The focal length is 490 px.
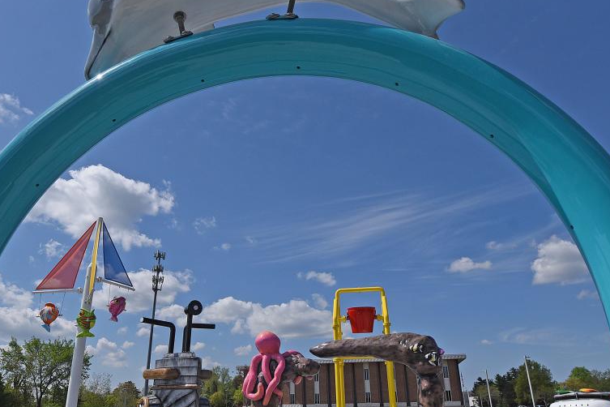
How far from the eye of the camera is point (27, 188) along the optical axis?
9.04ft

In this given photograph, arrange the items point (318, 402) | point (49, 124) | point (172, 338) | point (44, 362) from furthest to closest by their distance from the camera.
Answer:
point (318, 402)
point (44, 362)
point (172, 338)
point (49, 124)

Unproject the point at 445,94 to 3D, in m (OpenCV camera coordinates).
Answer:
(0.74, -0.57, 2.70)

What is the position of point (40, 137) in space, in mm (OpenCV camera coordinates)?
(-1503, -370, 2778)

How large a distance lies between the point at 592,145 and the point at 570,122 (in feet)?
0.50

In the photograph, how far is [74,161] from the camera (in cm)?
291

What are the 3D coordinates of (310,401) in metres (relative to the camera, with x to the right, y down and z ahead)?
(0.49, 18.76, 45.66)

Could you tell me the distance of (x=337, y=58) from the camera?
291 centimetres

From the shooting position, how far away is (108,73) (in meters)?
2.89

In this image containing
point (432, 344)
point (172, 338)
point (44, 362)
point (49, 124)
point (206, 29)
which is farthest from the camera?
point (44, 362)

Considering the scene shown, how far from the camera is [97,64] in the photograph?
3290 millimetres

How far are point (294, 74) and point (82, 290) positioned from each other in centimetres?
894

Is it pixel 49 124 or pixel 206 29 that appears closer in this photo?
pixel 49 124

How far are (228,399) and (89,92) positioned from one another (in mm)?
64348

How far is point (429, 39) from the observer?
2703 mm

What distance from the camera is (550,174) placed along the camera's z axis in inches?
93.3

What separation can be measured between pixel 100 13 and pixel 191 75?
945mm

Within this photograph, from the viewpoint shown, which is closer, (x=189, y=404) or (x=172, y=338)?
(x=189, y=404)

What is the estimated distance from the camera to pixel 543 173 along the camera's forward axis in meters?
2.41

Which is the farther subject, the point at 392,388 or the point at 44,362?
the point at 44,362

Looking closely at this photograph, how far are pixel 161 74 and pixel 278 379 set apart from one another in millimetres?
6390

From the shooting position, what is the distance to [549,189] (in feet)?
8.03

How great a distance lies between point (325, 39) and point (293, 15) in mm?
275
